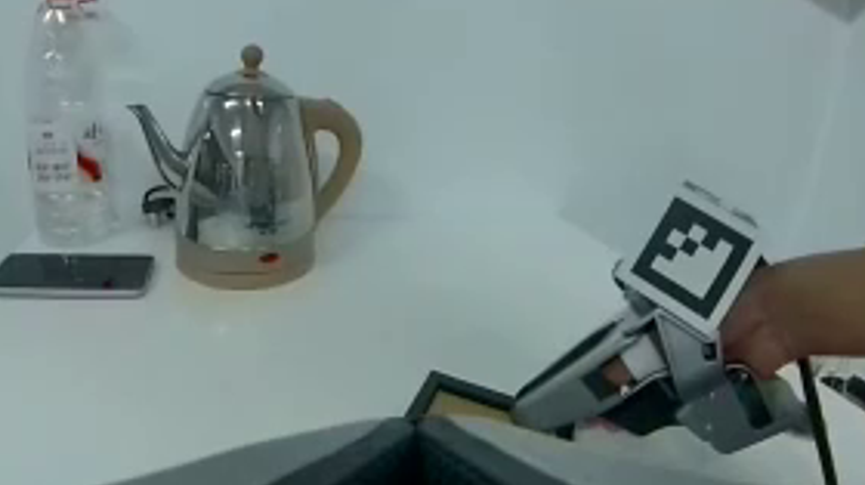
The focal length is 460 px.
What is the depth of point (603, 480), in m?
0.077
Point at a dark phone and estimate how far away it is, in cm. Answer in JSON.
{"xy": [41, 276], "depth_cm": 39.9}
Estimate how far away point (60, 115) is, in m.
0.443
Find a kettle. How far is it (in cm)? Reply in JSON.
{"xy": [248, 186], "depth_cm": 45.7}
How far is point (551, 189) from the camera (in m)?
0.795
